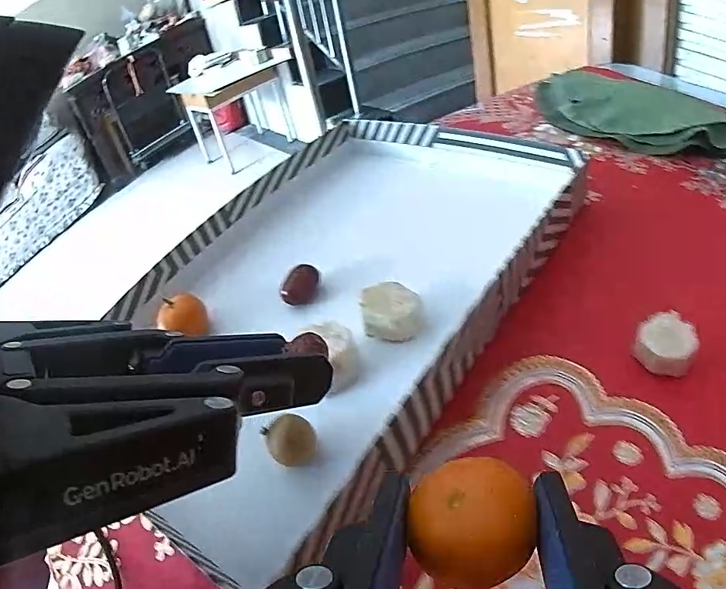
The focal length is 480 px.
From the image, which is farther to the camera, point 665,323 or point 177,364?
point 665,323

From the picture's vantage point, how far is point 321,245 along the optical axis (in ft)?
1.122

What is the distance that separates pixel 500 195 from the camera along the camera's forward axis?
339 mm

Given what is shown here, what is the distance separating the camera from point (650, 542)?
14.7 centimetres

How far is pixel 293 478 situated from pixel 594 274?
0.681 ft

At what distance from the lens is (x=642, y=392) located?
0.652 ft

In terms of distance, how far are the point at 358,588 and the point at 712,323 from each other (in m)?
0.246

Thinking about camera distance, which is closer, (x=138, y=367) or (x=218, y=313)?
(x=138, y=367)

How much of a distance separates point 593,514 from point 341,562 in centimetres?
13.4

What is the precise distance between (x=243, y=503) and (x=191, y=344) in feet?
0.302

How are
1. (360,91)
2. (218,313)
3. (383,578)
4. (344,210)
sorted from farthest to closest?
(360,91)
(344,210)
(218,313)
(383,578)

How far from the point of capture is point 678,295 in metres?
0.237

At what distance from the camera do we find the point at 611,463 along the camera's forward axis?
17.8cm

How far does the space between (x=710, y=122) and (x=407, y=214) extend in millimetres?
276

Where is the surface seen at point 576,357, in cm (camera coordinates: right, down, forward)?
(10.8, 3.1, 22.4)

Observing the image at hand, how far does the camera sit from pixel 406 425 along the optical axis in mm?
190

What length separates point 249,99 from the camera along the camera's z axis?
2848 millimetres

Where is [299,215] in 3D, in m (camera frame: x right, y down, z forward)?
(-0.052, -0.064, 0.380)

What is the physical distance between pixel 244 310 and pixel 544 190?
224mm

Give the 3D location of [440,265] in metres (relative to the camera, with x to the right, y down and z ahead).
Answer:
(0.048, -0.019, 0.296)

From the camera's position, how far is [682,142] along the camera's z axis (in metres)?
0.335

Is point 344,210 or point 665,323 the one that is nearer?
point 665,323

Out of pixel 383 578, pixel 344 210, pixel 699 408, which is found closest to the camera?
pixel 383 578
